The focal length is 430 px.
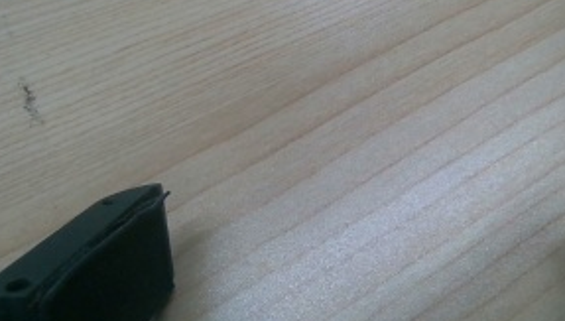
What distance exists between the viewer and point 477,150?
0.106 meters

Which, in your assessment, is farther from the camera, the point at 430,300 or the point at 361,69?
the point at 361,69

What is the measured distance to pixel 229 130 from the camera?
0.384ft

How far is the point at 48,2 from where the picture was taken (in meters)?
0.148

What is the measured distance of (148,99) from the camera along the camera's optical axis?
0.125 meters

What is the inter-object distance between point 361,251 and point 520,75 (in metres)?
0.069

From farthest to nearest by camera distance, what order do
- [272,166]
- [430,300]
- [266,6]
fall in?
[266,6] > [272,166] > [430,300]

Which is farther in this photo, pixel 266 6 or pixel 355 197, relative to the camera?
pixel 266 6

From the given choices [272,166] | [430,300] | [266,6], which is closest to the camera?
[430,300]

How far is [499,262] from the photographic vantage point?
0.302 ft

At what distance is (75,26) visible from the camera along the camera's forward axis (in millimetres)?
141

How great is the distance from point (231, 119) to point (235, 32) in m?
0.031

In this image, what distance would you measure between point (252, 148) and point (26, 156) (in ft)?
0.195

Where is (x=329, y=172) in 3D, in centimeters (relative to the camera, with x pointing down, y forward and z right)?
(0.3, 10.8, 1.2)

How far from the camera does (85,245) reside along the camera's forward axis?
0.223ft

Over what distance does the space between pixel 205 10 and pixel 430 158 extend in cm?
8.4

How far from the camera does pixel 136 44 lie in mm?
135

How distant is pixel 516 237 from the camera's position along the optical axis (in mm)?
94

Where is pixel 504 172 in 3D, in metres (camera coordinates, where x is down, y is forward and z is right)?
(0.003, 0.102, 0.056)

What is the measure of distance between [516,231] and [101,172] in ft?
0.342

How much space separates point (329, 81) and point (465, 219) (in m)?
0.053

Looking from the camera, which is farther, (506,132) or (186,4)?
(186,4)

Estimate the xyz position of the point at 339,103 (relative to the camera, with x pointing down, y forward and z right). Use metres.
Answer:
(-0.016, 0.117, 0.016)
